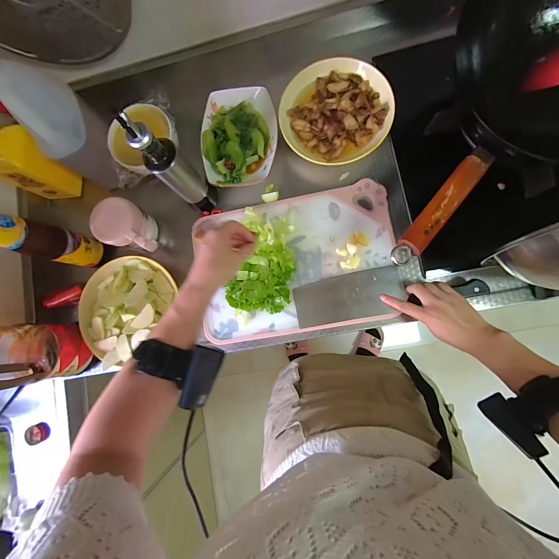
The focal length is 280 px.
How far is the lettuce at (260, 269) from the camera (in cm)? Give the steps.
Opposite edges: (269, 218), (244, 325)
Physical size: about 19.7 cm
Apparent size = sqrt((269 - 244)^2 + (325 - 218)^2) = 110 px
Depth = focal length * physical size / apparent size = 280 * 19.7 / 110 = 50.1 cm
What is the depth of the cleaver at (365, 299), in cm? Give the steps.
Opposite edges: (294, 302), (423, 280)
Physical size: about 22.6 cm
Apparent size = sqrt((423 - 294)^2 + (302 - 280)^2) = 131 px
Depth = focal length * physical size / apparent size = 280 * 22.6 / 131 = 48.3 cm
